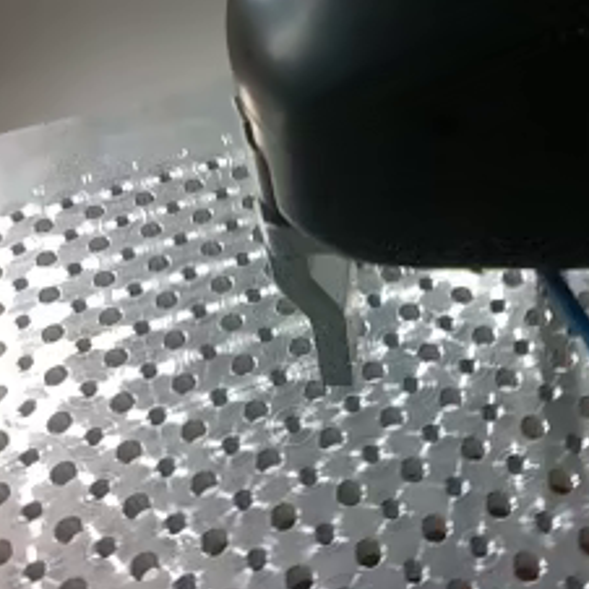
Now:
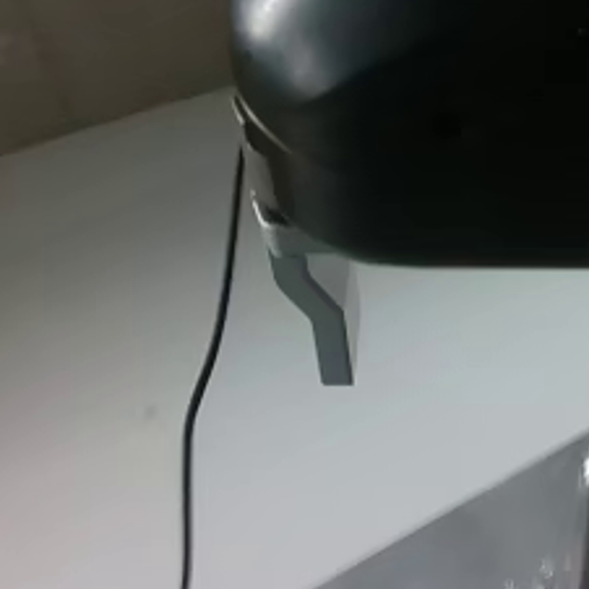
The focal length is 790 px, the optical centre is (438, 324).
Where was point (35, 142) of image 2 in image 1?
out of view
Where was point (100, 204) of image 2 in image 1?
out of view
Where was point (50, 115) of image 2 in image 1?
out of view
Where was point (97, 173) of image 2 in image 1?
out of view
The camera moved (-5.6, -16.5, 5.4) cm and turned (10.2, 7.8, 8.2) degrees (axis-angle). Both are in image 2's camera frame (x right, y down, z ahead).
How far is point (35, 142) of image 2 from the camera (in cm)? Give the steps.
Match in image 1: out of view, so can't triangulate
Depth by eye ≈ 206.9 cm
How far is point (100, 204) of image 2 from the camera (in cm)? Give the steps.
Match in image 1: out of view, so can't triangulate
Depth by eye ≈ 184.5 cm
